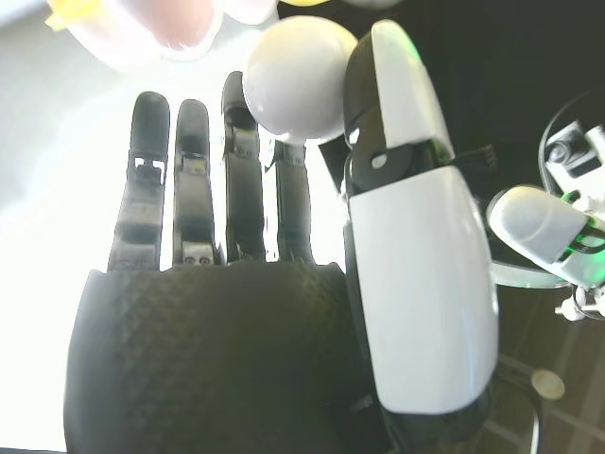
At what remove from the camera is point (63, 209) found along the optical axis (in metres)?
0.308

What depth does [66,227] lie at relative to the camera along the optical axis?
31.4cm

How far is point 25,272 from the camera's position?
0.987 ft

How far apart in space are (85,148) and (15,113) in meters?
0.063

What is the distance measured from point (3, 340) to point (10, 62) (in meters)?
0.281

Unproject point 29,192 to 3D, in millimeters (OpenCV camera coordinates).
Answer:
(-274, -51, 286)

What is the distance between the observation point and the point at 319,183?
1.635ft

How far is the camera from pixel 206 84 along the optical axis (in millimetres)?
363

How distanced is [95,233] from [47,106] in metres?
0.134

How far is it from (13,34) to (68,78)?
0.051 m

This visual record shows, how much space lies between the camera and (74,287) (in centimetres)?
33.1

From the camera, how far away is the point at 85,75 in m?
0.289

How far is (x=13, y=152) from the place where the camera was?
0.885 ft

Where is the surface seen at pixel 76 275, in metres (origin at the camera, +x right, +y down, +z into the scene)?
(-0.258, 0.036, 0.330)

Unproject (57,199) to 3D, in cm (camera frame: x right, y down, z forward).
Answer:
(-25.8, -4.7, 30.2)

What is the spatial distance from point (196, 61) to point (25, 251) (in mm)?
281

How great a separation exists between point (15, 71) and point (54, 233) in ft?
0.513

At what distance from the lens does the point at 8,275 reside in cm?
29.3
